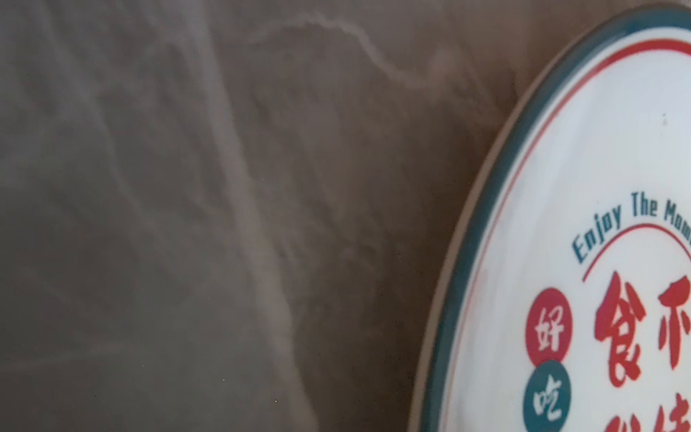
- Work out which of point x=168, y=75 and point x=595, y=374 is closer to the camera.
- Point x=168, y=75.
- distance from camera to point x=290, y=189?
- Approximately 8.7 centimeters.
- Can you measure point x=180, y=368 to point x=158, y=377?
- Approximately 0.3 centimeters.
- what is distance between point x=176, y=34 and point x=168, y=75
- Approximately 0.6 centimeters.
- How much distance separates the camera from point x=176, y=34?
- Approximately 8.2 centimeters.
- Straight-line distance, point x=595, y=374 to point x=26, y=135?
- Approximately 11.9 centimeters.
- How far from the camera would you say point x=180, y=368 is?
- Approximately 7.7 centimeters.
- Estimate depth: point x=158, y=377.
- Approximately 7.6 centimeters.
